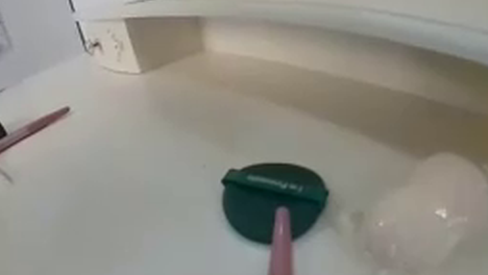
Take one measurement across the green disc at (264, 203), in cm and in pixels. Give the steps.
True size ≈ 5.5 cm
Edges: (221, 203), (325, 203)
Size in the image = 325 − 221 = 104 px
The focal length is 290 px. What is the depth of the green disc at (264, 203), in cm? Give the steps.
Distance = focal length × true size ÷ size in the image = 290 × 5.5 ÷ 104 = 15.3 cm
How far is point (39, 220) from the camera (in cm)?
15.7
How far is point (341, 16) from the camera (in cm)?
13.6
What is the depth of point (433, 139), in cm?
18.9
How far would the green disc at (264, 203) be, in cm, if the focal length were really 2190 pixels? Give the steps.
Distance = focal length × true size ÷ size in the image = 2190 × 5.5 ÷ 104 = 115.8 cm
